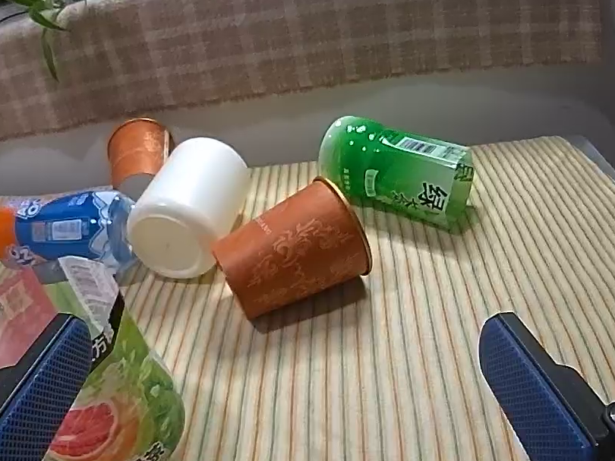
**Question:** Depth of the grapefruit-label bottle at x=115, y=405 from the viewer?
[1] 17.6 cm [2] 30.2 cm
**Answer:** 1

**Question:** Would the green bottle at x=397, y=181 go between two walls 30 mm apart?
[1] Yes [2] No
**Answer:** 2

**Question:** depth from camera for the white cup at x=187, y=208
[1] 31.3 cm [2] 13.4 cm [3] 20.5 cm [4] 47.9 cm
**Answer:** 1

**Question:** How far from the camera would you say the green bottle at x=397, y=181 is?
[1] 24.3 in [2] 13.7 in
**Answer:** 2

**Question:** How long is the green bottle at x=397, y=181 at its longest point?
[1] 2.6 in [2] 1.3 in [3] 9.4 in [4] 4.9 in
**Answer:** 4

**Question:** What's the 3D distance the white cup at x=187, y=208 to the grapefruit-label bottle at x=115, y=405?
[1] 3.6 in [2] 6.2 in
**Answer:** 2

